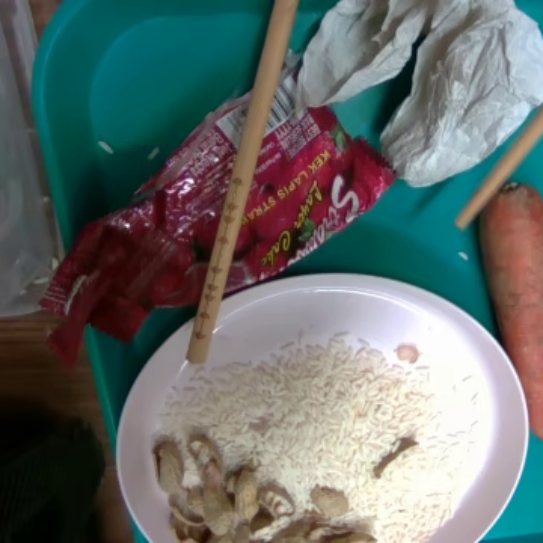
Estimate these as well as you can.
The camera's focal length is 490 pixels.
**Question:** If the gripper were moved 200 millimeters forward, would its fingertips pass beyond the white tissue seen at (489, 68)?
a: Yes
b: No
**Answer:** a

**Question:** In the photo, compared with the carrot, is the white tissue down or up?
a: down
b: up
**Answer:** b

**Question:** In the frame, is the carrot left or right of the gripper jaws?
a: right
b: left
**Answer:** a

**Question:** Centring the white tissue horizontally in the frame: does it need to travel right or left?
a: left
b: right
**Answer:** a

